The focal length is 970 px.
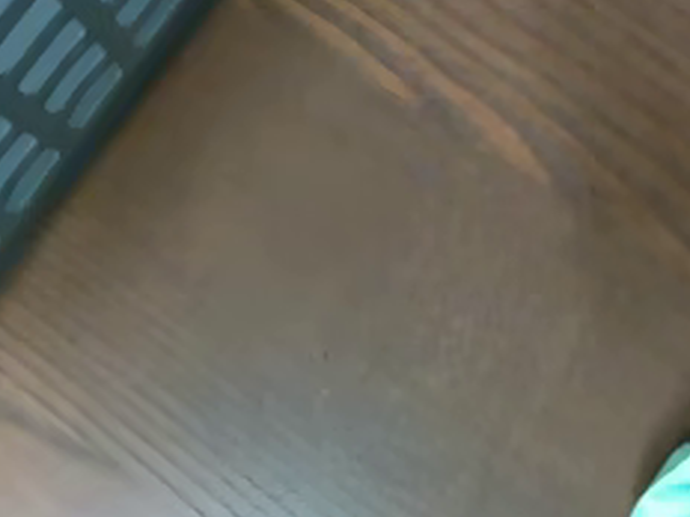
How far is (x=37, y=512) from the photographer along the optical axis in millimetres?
377

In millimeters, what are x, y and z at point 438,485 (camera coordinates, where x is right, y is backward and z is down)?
(36, -360, 87)

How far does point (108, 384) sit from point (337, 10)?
172mm

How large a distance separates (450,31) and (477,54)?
0.56 inches

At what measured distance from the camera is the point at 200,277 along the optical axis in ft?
1.256

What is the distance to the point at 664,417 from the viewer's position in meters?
0.354

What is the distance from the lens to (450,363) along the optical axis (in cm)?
36.6

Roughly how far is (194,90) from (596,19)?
6.28 inches

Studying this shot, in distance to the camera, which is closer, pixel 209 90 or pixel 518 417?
pixel 518 417

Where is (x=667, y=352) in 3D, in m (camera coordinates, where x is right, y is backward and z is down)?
(0.123, -0.357, 0.036)

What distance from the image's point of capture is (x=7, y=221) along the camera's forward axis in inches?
13.55

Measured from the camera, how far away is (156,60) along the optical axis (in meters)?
0.372

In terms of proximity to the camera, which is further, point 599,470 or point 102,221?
point 102,221

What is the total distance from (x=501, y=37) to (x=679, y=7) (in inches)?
2.75

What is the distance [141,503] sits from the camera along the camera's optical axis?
372mm

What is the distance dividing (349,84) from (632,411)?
167mm

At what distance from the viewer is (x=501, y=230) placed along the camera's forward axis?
372 millimetres

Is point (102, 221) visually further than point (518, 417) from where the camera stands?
Yes

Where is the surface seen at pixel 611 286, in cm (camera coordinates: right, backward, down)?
(10.2, -36.3, 1.1)

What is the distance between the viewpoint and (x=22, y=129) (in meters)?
0.310

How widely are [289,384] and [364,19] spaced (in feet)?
0.480
